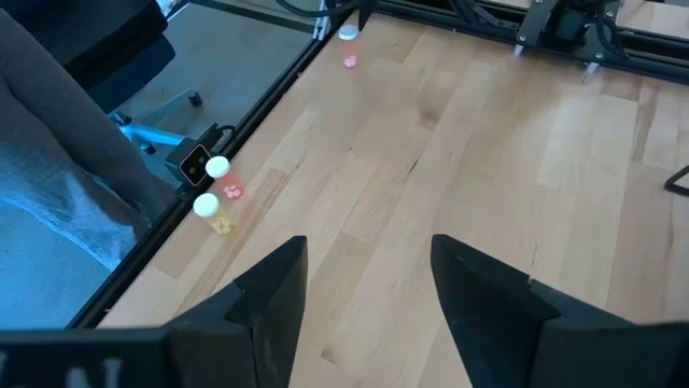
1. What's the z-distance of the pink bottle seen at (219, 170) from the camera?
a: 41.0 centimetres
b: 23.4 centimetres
a
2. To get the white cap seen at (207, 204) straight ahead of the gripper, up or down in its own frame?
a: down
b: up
a
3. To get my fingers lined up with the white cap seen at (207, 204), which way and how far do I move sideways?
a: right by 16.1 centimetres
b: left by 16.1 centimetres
b
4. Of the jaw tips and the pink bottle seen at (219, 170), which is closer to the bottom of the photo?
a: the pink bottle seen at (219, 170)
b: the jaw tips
b
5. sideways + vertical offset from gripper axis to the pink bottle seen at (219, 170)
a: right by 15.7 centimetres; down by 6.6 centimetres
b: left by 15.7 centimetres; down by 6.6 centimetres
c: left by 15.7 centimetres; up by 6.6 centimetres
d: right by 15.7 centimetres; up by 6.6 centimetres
b
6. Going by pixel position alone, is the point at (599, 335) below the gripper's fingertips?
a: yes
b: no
a
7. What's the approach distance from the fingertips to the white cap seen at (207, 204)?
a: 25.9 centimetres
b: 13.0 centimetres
a
